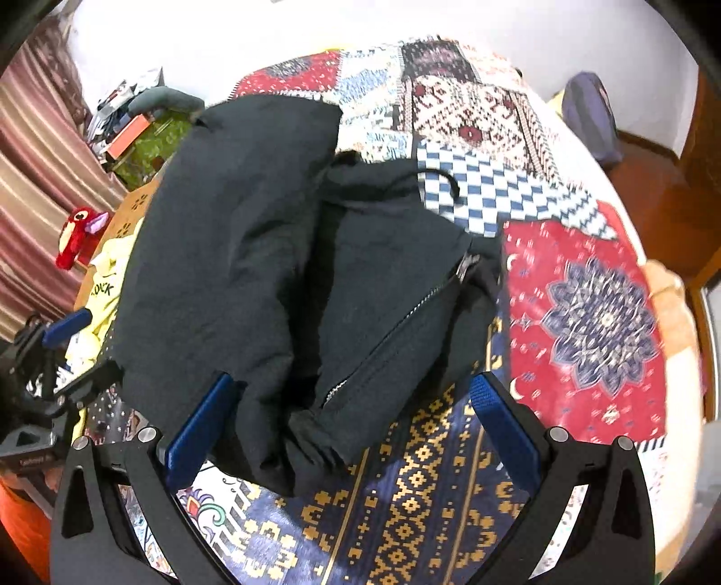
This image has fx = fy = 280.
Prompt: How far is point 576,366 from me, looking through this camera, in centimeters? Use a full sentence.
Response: Point 576,366 lies at roughly 15.2 cm from the camera.

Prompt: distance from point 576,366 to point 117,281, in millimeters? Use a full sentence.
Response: In the real scene, point 576,366 and point 117,281 are separated by 659 mm, point to point.

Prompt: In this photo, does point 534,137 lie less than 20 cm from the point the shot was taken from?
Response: no

